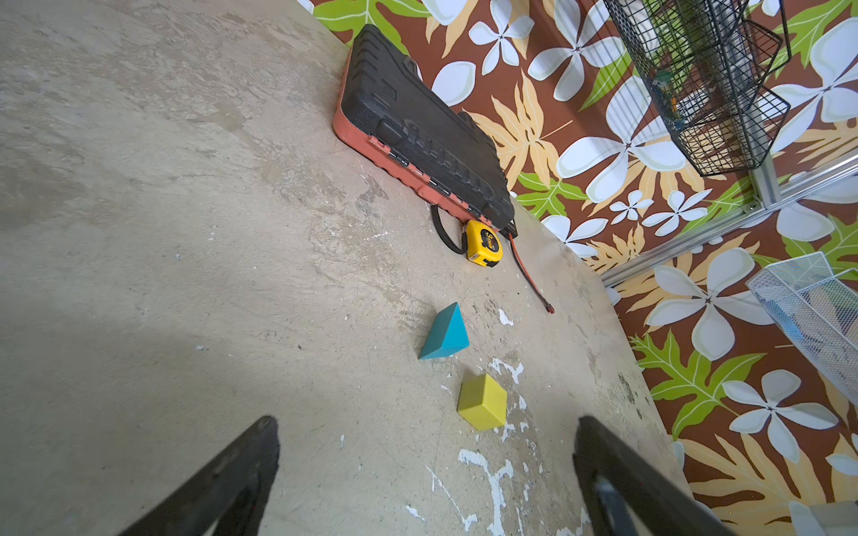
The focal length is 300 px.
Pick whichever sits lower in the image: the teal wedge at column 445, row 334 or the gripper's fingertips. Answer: The gripper's fingertips.
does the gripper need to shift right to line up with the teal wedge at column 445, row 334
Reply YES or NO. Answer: YES.
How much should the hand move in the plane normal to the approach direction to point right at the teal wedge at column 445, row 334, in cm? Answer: 1.8 centimeters to the right, 7.8 centimeters down.
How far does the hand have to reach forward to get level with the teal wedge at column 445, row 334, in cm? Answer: About 14.5 centimeters.
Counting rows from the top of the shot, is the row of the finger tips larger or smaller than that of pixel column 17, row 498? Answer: Smaller.
